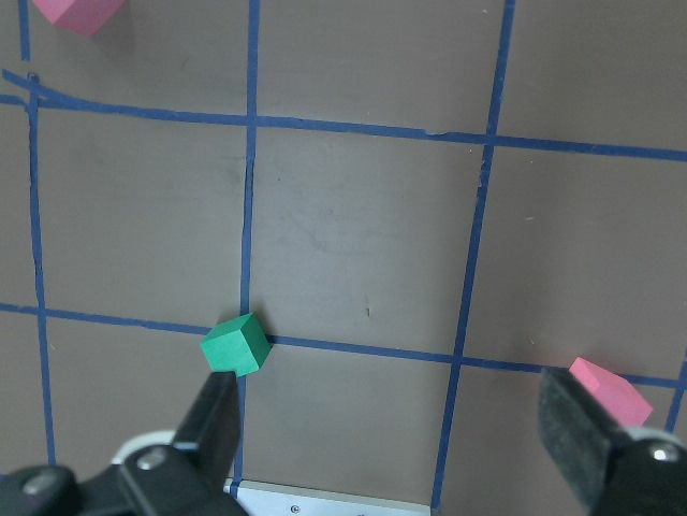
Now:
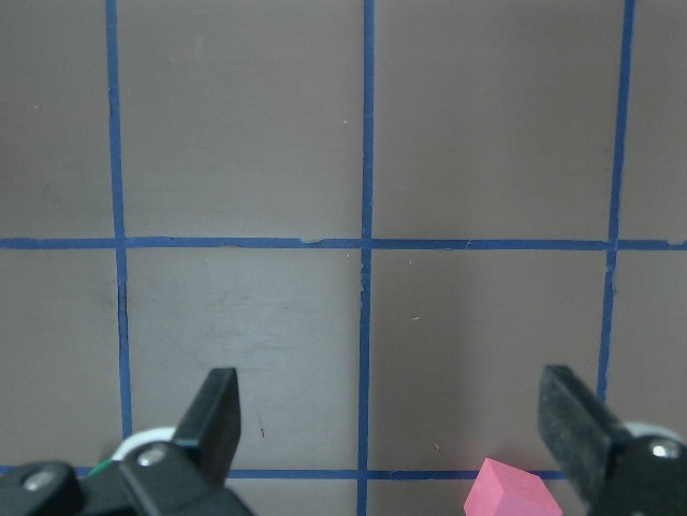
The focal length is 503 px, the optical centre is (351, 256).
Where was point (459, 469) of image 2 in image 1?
[551, 364]
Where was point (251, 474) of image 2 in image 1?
[353, 348]
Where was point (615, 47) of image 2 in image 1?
out of view
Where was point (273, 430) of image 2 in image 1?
[378, 311]
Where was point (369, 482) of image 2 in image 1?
[463, 367]
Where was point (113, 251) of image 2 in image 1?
[244, 128]
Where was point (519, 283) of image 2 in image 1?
[637, 191]
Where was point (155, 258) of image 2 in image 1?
[283, 138]
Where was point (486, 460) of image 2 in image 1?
[577, 359]
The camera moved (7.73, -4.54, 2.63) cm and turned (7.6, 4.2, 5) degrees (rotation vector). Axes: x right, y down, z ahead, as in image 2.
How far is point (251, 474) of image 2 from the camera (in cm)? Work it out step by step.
In image 1: (353, 348)
Lens distortion: small
Without the rotation = (353, 348) rotated by (-7.6, -4.2, -5) degrees = (327, 420)
Disparity in x = 327 - 251 = 76 px
Pixels from centre = 327 - 351 = -24 px
Depth = (focal length × move right - pixels from centre × move ahead) / disparity = (503 × 7.73 - (-24) × 2.63) / 76 = (3888.19 - (-63.12)) / 76 = 3951.31 / 76 = 52.0 cm
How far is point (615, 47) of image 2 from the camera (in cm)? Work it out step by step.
In image 1: out of view, so can't triangulate
Estimated depth ≈ 46.7 cm
